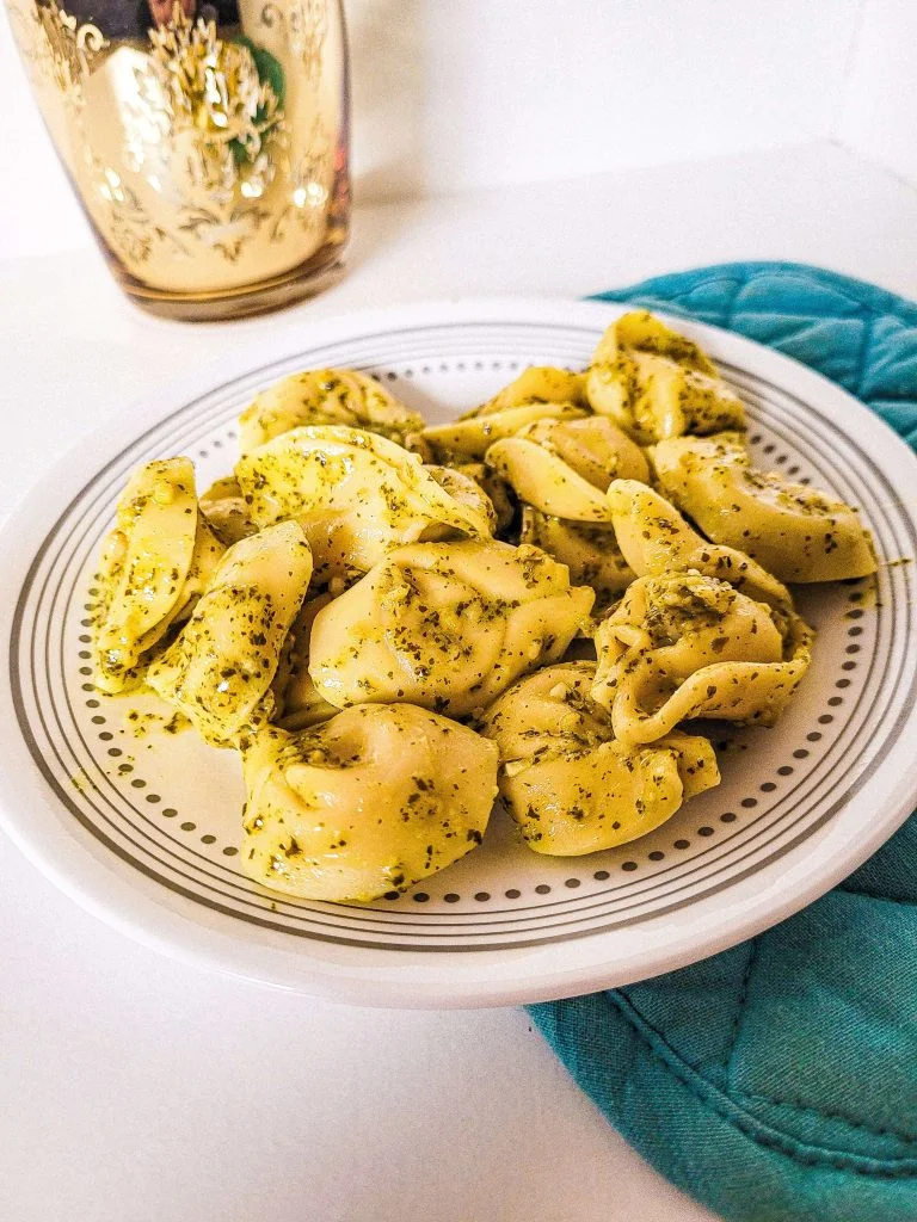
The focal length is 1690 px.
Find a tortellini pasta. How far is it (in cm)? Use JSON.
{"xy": [469, 611], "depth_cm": 28.8}
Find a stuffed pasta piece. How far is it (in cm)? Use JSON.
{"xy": [447, 627], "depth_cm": 28.5}
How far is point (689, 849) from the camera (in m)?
0.255
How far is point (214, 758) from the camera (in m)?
0.283
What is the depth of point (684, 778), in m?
0.262
